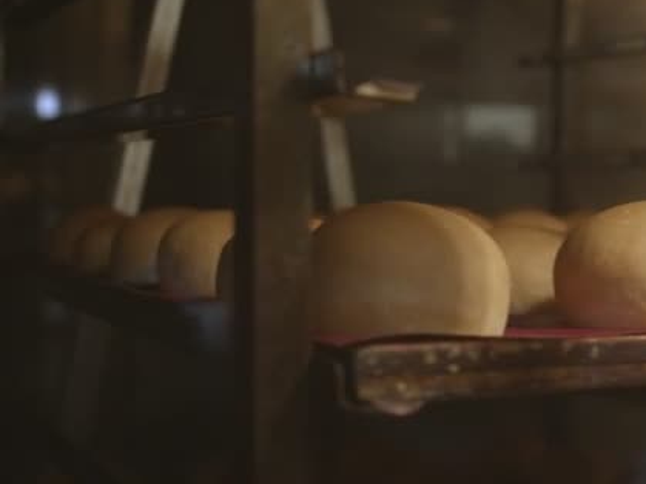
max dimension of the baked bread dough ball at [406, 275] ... 10.0 cm
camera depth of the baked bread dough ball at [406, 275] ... 75.0 cm
